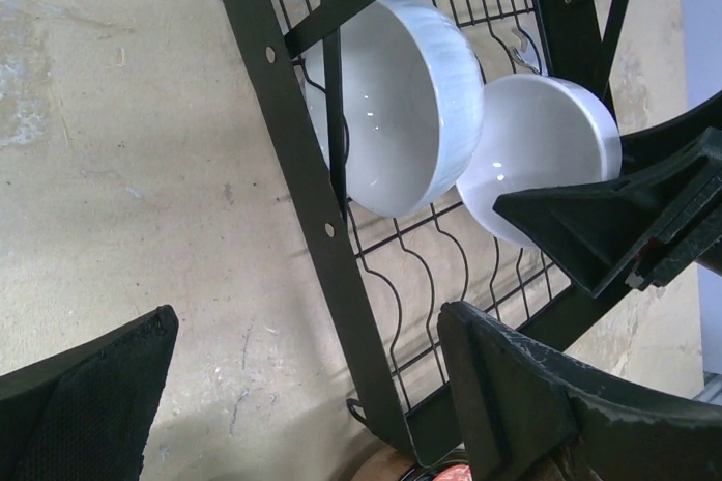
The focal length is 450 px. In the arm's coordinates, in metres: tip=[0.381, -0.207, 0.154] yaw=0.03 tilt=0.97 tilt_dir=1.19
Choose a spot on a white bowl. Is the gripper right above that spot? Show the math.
White bowl: pixel (410, 65)
Spot straight below the gripper: (208, 282)
Gap right in the image ≈ 0.056 m
Gap up in the image ≈ 0.102 m
Image right, in the arm's axes = (cos(yaw), sin(yaw)) = (cos(0.03), sin(0.03)) = (1.000, 0.030)
Image up, in the arm's axes = (-sin(yaw), cos(yaw)) = (-0.030, 1.000)
Move = gap right × image right + gap up × image up = 0.056 × (1.000, 0.030) + 0.102 × (-0.030, 1.000) = (0.053, 0.104) m
Target = tip + move = (0.381, -0.207) + (0.053, 0.104) = (0.434, -0.103) m
Distance to move = √(0.053² + 0.104²) = 0.117 m
Lined up (within 0.02 m)? 0.117 ≥ 0.02, so no
